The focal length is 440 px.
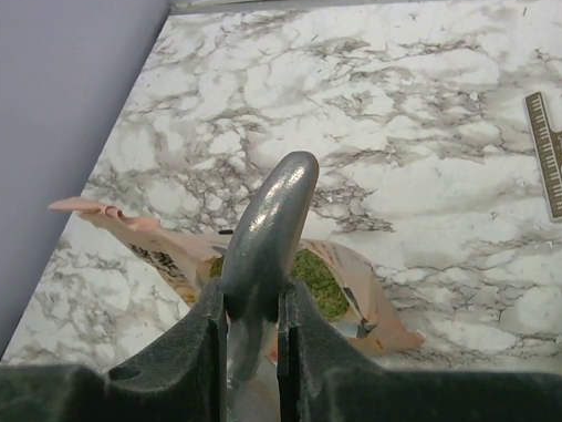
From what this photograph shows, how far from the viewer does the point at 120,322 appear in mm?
608

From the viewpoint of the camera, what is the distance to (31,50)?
67.9 cm

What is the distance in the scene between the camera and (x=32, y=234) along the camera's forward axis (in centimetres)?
73.3

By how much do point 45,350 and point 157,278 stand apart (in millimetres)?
224

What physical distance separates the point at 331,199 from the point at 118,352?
0.357m

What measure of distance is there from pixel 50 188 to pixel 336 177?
19.96 inches

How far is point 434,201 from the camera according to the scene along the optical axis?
1.588 ft

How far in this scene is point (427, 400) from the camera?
3.2cm

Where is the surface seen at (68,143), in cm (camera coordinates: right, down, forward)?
(-37.1, -11.7, 75.8)

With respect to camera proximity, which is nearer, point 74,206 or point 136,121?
point 74,206

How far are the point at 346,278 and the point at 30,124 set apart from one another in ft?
2.010

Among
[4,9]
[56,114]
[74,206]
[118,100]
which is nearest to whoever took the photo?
[74,206]

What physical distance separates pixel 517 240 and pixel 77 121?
0.703 metres

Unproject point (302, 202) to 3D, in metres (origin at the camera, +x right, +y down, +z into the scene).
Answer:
(0.006, -0.002, 0.115)

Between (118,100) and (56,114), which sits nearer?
(56,114)

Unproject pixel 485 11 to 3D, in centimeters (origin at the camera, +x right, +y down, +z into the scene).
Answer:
(25.4, -24.8, 55.3)

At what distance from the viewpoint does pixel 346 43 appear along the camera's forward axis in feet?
2.064

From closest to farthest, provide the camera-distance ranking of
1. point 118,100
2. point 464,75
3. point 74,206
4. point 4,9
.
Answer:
point 74,206, point 464,75, point 4,9, point 118,100

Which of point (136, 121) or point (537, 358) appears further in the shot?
point (136, 121)

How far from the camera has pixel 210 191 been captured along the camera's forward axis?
62.9 centimetres

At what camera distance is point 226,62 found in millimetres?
726

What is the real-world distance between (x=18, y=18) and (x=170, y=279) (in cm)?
52.1

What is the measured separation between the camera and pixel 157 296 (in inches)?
23.54
